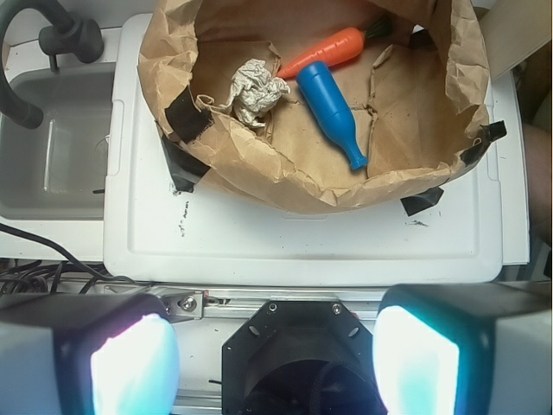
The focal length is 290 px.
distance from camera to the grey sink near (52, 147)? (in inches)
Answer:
14.4 in.
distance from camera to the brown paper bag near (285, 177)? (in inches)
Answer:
6.3 in.
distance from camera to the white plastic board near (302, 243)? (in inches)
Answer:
11.2 in.
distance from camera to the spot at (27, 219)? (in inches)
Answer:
12.5 in.
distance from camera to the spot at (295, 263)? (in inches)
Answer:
11.1 in.
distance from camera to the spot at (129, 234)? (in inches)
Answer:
11.5 in.
